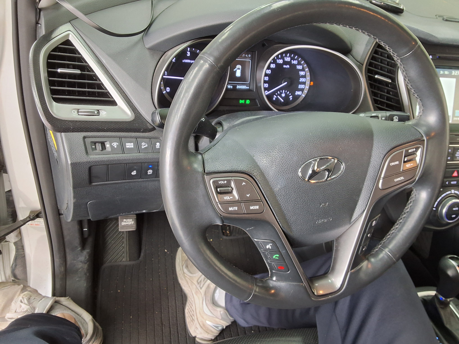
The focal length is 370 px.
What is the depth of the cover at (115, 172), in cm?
53.2
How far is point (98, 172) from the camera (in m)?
0.520
